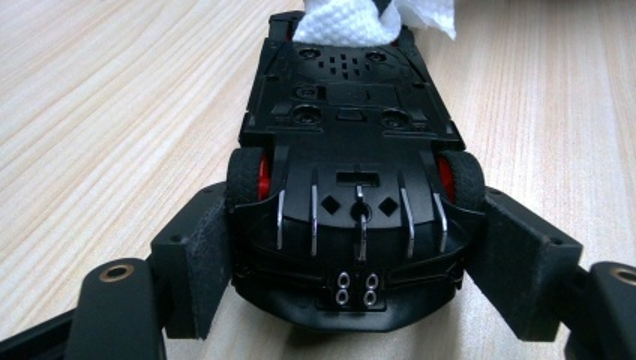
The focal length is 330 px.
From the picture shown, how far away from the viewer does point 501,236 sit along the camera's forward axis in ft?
0.24

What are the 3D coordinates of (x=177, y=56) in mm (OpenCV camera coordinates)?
(-82, -73, 189)

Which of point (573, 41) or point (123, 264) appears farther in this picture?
point (573, 41)

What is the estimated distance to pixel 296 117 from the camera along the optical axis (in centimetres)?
9.1

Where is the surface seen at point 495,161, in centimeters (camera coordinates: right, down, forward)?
(7.5, -0.8, 13.7)

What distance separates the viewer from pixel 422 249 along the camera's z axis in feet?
0.23

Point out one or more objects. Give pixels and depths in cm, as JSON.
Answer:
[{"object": "toy car", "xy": [348, 180], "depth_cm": 7.8}]

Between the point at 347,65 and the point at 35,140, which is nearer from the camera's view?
the point at 347,65

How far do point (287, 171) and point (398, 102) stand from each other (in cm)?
4.3

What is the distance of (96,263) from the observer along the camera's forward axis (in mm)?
120

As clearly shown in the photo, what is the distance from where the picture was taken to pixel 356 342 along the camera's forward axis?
0.334ft

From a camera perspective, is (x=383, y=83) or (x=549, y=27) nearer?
(x=383, y=83)

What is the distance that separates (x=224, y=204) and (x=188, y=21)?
181 millimetres

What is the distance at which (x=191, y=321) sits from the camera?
0.213 feet

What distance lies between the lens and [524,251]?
6.7 cm

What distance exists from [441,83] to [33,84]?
223 mm

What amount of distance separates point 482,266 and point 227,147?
0.370 ft

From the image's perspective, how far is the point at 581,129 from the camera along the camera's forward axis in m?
0.14
